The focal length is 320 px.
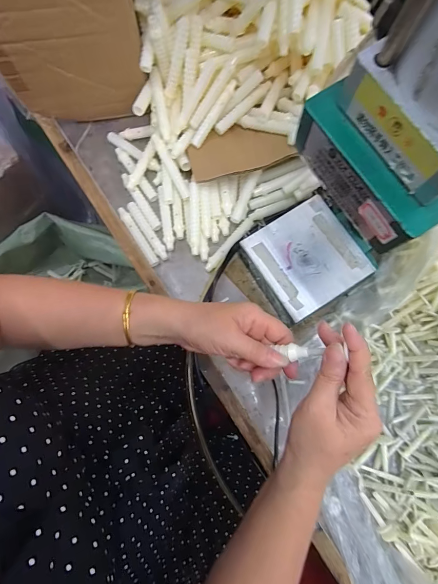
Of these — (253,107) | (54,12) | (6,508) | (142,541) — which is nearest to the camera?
(6,508)

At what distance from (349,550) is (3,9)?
2.188 feet

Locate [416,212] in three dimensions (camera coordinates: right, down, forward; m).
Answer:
(0.101, -0.040, 0.166)

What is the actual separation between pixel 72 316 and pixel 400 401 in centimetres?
39.1

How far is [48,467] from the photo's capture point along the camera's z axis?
0.199 m

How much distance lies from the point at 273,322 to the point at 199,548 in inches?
13.07

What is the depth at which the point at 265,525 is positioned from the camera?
10.73 inches

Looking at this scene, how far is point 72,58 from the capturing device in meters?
0.392

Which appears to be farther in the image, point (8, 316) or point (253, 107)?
point (253, 107)

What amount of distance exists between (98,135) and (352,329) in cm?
45.7

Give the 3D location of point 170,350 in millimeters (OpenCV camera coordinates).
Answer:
(-76, 92, 505)

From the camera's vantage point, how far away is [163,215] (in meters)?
0.453

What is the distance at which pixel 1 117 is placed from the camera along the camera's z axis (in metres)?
0.697

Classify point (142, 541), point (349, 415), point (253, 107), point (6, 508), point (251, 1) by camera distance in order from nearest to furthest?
point (6, 508) → point (349, 415) → point (142, 541) → point (251, 1) → point (253, 107)

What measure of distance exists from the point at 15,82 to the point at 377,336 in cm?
55.4

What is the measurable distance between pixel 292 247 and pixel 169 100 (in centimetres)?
25.9

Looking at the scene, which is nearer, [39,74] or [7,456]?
[7,456]

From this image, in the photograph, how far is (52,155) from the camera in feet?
3.377

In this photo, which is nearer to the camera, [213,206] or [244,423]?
[244,423]

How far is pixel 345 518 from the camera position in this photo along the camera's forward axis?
36.4 cm

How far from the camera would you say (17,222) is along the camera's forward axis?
823 mm

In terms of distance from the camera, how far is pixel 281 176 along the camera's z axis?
1.462 feet

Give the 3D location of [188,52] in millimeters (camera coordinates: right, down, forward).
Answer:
(-36, -290, 401)
